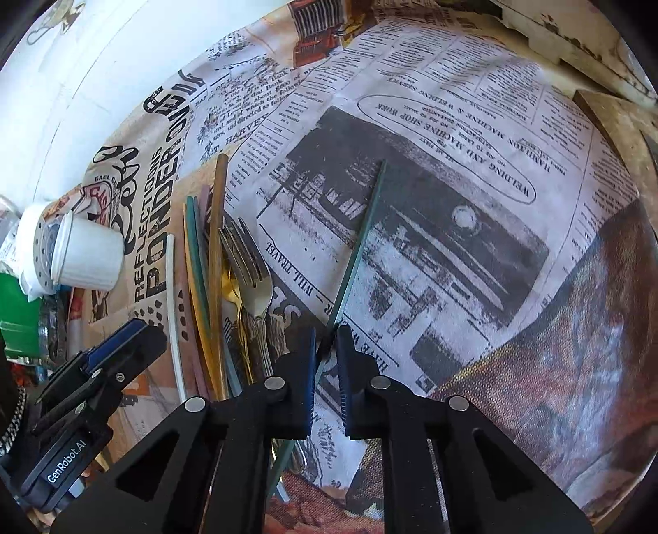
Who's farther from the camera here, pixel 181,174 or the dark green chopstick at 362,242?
Pixel 181,174 is further.

